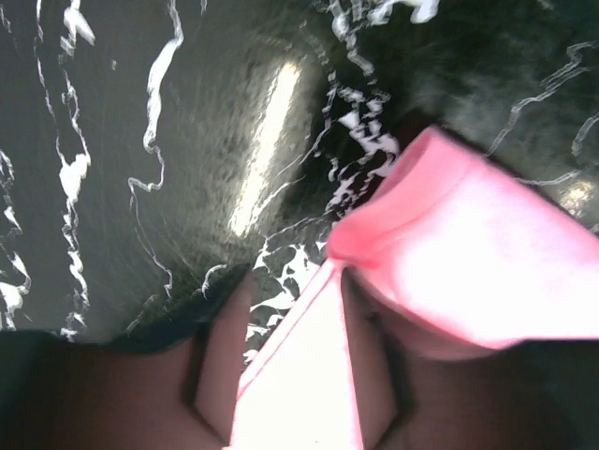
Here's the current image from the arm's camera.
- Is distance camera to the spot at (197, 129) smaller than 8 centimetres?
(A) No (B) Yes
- A
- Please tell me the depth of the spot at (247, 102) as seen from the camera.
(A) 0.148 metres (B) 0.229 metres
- A
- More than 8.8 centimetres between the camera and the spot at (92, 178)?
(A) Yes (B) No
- A
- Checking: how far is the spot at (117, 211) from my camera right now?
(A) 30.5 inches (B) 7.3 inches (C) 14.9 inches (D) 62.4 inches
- B
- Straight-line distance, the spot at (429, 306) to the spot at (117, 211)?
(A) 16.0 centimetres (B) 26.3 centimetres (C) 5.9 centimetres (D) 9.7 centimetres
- A
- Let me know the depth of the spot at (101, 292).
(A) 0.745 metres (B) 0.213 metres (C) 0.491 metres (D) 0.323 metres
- B
